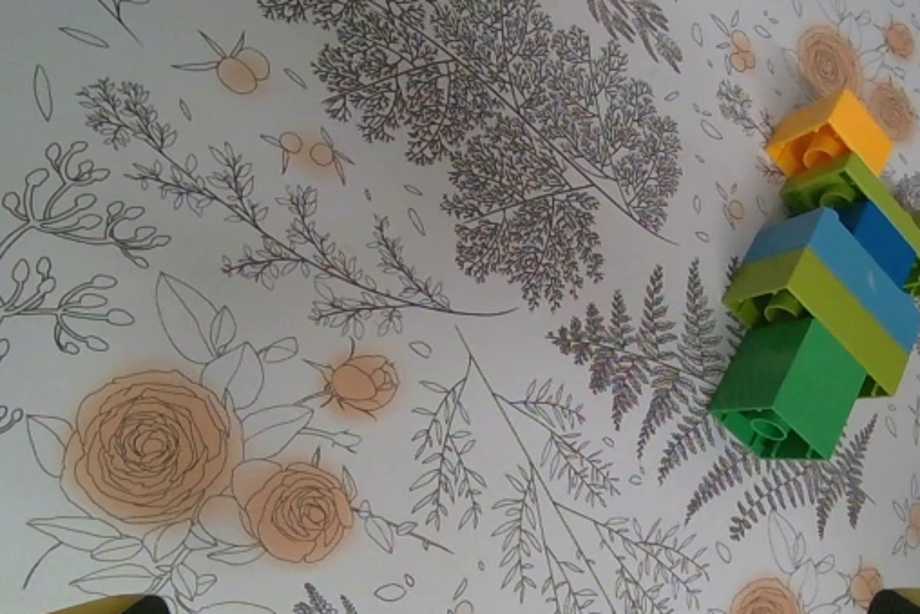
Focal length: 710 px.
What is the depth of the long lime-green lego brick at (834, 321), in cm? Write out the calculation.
Physical size ≈ 6.8 cm
Edges: (742, 266), (904, 364)
Size in pixels = √((904 - 742)² + (364 - 266)²) = 189 px
Distance = focal length · physical size / size in pixels = 710 · 6.8 / 189 = 25.5 cm
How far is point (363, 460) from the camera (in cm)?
20.1
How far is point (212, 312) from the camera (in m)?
0.187
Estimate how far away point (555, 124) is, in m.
0.241
